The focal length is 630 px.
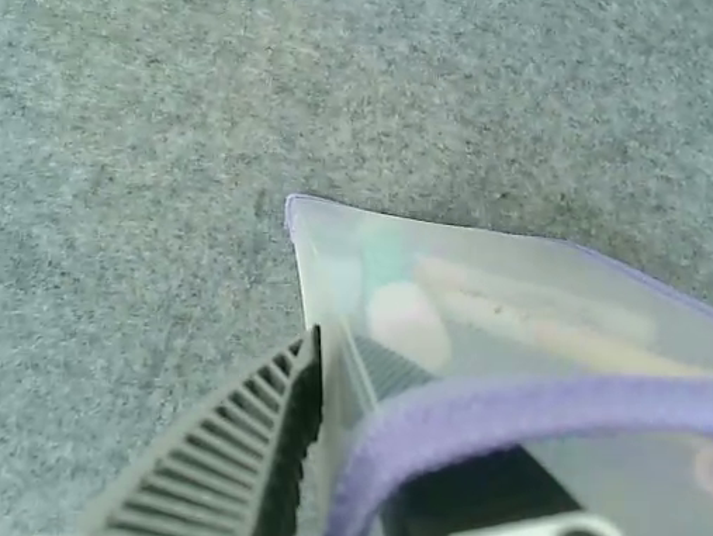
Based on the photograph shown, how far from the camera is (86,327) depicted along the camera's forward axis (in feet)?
0.851

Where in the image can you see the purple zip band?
(574, 404)

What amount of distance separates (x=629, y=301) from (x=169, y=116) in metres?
0.220

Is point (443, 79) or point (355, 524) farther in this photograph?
point (443, 79)

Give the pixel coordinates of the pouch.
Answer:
(546,314)

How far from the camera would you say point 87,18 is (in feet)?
0.932

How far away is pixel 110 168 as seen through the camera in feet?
0.895

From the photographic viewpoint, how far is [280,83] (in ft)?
0.957

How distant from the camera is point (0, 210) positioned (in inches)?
10.34

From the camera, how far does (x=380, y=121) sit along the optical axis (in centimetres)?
29.6

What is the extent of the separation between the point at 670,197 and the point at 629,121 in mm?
43

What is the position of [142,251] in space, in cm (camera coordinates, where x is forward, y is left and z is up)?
(26.8, 8.9, 0.7)

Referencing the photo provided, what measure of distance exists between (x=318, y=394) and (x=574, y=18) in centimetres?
27.8

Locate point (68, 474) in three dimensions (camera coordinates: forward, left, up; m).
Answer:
(0.248, 0.109, -0.078)

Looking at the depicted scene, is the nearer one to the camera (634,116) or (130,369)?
(130,369)

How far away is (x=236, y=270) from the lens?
0.893ft

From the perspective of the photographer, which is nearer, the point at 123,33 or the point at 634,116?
the point at 123,33

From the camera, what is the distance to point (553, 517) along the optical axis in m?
0.080

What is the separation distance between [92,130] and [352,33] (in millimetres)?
127
